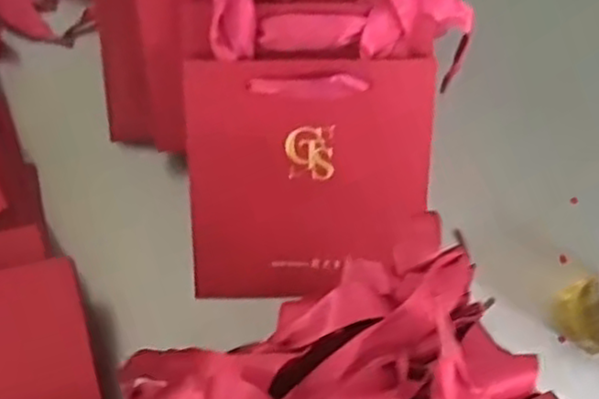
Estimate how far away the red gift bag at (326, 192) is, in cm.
41.4
